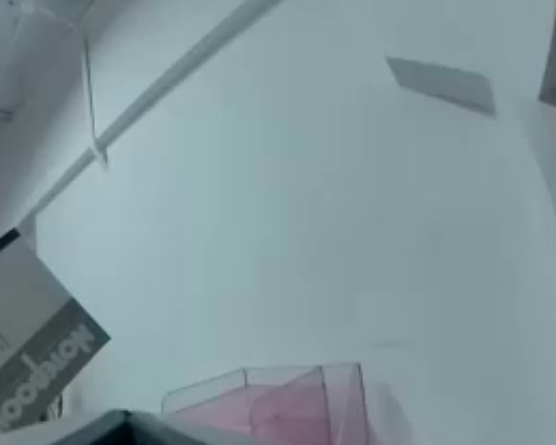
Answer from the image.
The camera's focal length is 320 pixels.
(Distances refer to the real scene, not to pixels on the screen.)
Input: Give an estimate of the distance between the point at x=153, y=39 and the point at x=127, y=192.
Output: 690 mm
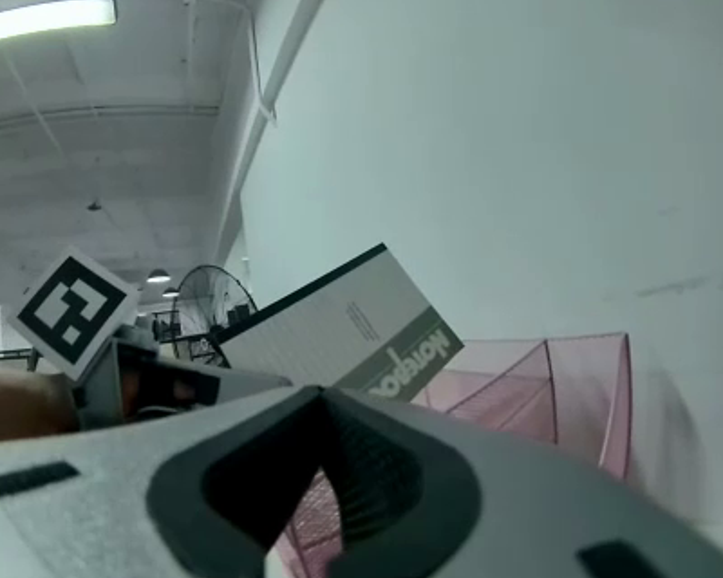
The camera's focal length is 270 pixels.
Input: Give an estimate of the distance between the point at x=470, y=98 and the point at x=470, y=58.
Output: 69 mm
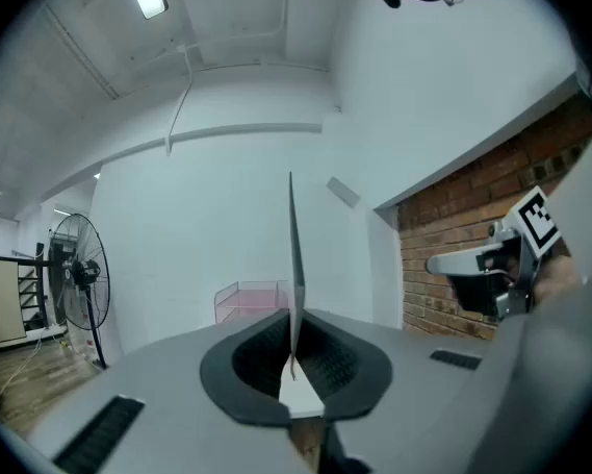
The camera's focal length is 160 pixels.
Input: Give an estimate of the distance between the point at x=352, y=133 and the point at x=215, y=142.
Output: 1013 mm
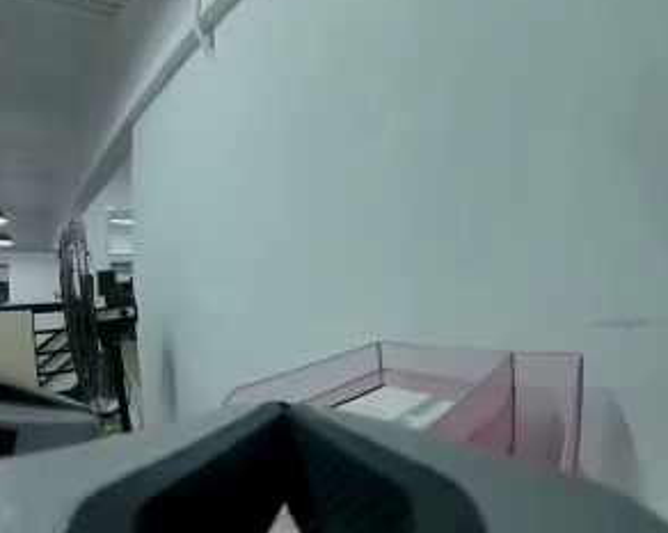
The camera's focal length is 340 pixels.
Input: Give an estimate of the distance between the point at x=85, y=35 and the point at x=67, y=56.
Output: 363 mm
